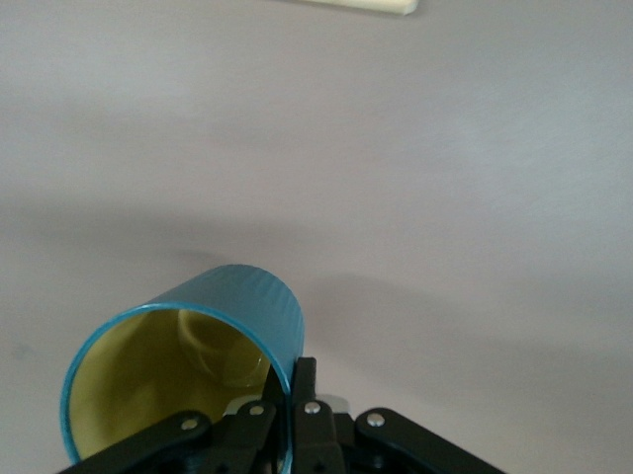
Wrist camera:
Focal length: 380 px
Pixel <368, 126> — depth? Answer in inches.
Roughly 11.8 inches.
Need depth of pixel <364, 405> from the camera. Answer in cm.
It's 33.2 centimeters away.
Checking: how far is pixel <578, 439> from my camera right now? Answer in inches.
Roughly 12.3 inches from the viewpoint.
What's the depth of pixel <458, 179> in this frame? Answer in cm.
I'd estimate 29.8 centimeters.
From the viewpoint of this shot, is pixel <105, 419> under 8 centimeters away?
no
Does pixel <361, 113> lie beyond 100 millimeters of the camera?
yes
